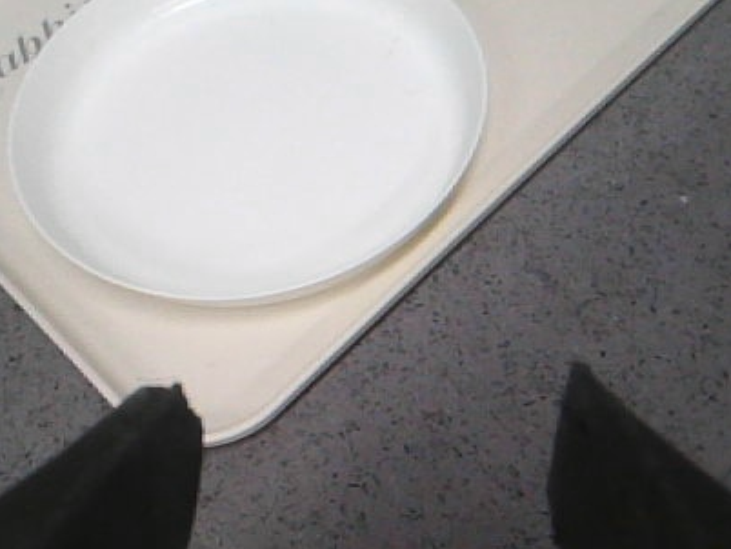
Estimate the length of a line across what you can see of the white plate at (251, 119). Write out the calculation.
Physical span ≈ 18.3 cm
Opposite edges: (13, 171), (485, 70)
Span in pixels = √((485 - 13)² + (171 - 70)²) = 483 px
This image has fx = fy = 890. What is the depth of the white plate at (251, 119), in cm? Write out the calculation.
Distance from the camera = focal length · physical span / span in pixels = 890 · 18.3 / 483 = 33.7 cm
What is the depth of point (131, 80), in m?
0.377
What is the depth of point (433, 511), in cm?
27.2
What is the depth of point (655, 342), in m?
0.297
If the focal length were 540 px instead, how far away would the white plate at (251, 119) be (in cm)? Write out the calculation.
Distance from the camera = focal length · physical span / span in pixels = 540 · 18.3 / 483 = 20.5 cm
